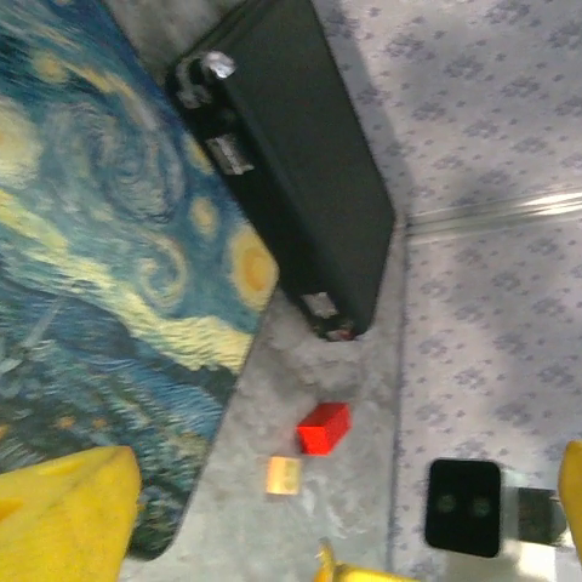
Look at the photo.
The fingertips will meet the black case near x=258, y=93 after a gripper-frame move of 0.064 m to the left, 0.053 m up and 0.307 m forward.
